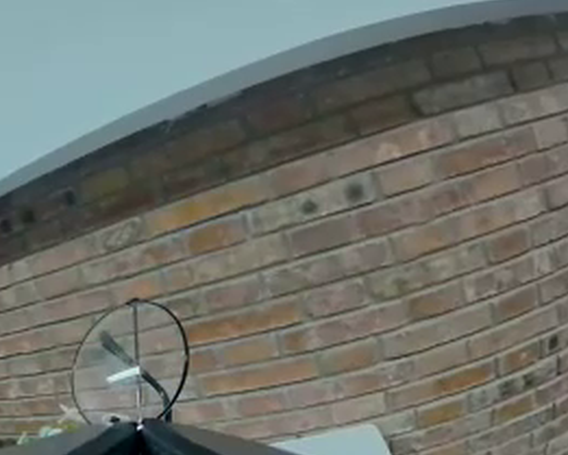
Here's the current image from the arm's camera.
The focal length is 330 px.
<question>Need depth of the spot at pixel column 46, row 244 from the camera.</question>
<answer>57.9cm</answer>
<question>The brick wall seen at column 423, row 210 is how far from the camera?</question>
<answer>64.4cm</answer>
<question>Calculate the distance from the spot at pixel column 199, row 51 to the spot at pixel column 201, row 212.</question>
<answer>28.2cm</answer>
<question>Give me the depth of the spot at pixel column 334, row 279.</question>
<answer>63.4cm</answer>
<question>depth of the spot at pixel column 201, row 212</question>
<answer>60.9cm</answer>
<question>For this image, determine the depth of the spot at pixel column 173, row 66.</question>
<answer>45.7cm</answer>
